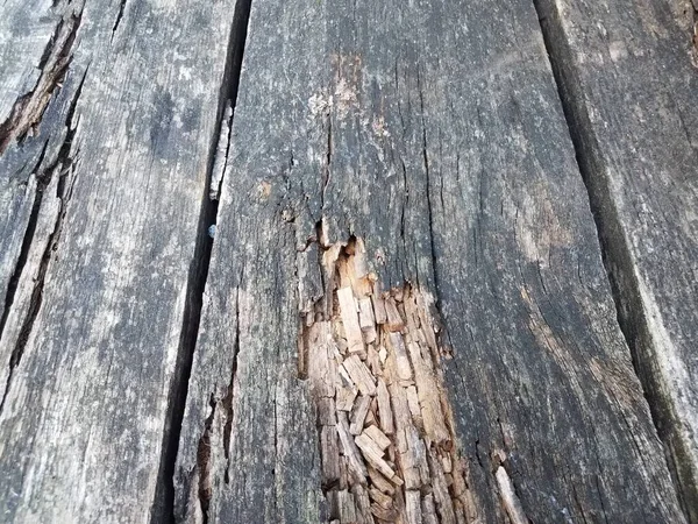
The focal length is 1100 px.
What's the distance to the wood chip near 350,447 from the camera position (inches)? 14.1
